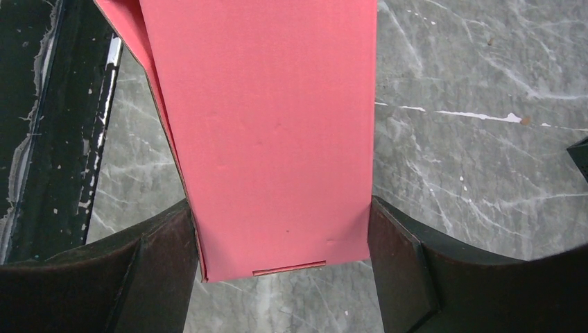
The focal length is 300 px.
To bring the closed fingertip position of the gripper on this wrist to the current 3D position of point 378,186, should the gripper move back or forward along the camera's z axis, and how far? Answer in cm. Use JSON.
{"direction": "forward", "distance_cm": 15.6}

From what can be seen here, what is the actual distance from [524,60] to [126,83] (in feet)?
1.408

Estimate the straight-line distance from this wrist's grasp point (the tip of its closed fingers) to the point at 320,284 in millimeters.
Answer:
172

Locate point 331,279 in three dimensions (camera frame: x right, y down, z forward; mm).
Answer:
(31, 110, 291)

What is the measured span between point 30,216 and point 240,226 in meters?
0.270

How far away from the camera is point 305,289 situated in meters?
0.288

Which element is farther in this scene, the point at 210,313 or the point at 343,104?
the point at 210,313

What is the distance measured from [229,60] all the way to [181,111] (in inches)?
0.98

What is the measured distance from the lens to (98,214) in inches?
11.10

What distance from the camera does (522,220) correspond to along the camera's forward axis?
0.312m

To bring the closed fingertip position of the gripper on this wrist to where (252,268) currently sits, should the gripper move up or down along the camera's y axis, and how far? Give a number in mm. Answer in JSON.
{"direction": "down", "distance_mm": 30}

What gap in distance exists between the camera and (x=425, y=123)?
1.040 feet

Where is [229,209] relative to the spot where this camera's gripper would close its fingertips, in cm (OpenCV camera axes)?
(-2.3, 0.0, -2.4)

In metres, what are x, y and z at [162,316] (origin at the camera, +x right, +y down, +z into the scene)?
(-0.046, 0.050, 0.099)

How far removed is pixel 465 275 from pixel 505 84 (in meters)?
0.349

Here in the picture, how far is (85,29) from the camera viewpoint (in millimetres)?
302

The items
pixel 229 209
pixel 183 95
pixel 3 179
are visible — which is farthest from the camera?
pixel 3 179

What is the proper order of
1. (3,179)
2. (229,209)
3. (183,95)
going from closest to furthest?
(183,95)
(229,209)
(3,179)

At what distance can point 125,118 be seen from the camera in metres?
0.294

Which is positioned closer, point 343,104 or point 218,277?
point 343,104

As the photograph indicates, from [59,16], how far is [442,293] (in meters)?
0.397

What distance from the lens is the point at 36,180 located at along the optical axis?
28.1cm

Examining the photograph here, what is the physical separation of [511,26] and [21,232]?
547 millimetres

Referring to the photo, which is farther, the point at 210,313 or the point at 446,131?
the point at 446,131

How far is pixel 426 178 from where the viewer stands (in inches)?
12.21

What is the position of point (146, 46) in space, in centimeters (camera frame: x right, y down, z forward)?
(-5.2, -4.0, 10.1)

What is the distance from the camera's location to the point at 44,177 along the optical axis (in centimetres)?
28.2
